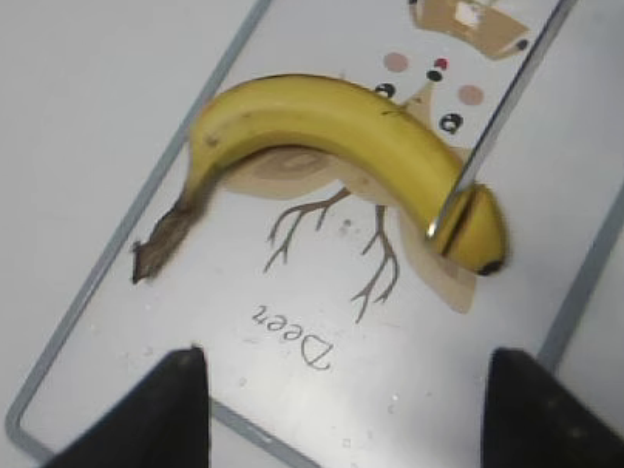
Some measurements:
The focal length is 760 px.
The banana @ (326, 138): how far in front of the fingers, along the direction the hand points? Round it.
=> About 25 cm
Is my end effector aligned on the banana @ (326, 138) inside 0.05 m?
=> Yes
